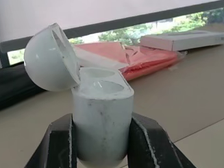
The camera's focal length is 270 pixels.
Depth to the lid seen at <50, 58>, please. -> About 7.9 centimeters from the camera.
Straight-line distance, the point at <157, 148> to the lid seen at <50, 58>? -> About 4.0 centimeters, straight-line.
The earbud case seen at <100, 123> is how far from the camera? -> About 8.2 centimeters.
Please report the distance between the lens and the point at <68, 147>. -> Approximately 7.1 centimeters.
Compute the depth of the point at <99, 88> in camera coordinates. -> 8.7 centimeters, roughly.
